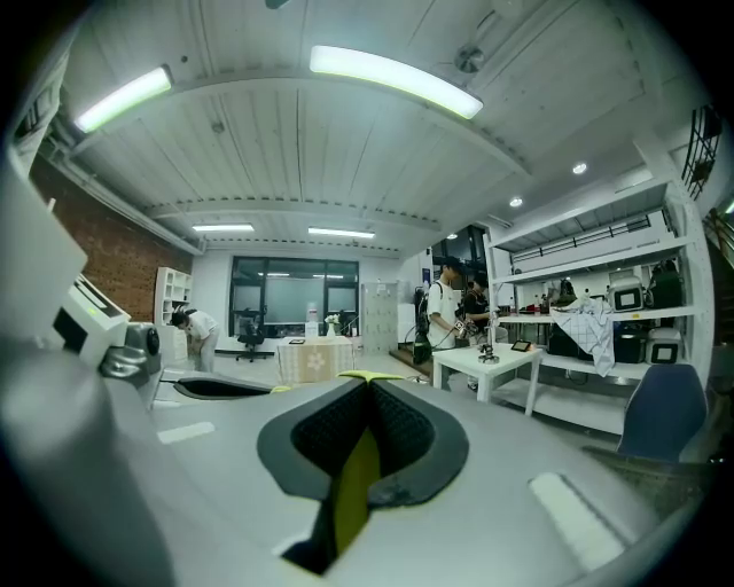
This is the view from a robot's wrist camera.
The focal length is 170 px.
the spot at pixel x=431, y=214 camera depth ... 2.97 m
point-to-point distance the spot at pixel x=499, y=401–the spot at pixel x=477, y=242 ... 6.98 m
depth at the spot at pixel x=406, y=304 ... 4.57 m
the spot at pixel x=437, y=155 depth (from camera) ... 1.63 m
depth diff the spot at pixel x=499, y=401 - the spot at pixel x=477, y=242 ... -5.19 m
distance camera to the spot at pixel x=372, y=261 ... 4.96 m
